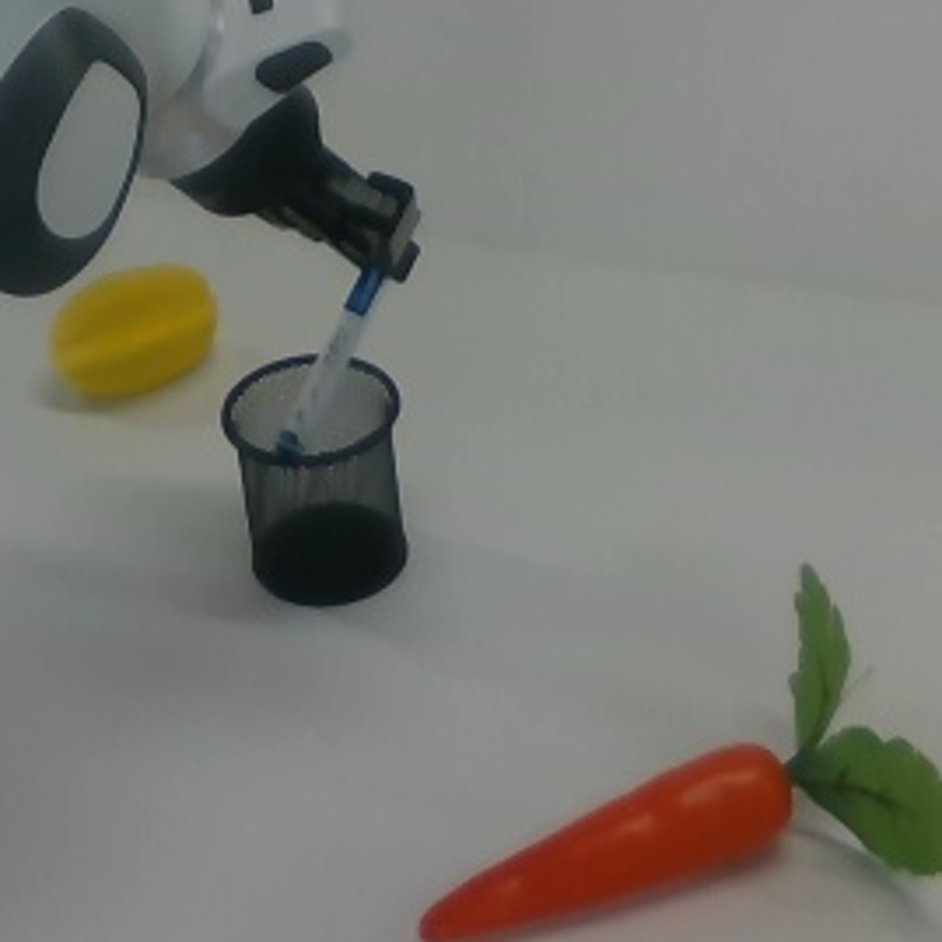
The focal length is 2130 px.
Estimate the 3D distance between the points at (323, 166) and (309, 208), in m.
0.034
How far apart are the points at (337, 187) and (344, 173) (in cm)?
0.7
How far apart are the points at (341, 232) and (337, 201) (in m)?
0.042
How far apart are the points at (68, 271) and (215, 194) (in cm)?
13.7
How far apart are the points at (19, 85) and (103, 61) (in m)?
0.037
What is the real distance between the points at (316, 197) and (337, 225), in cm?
4.5
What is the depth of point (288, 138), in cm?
94.7
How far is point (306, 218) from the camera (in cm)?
99.8
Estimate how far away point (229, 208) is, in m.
0.965
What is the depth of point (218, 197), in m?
0.957
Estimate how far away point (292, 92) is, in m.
0.951
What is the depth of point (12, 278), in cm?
82.1
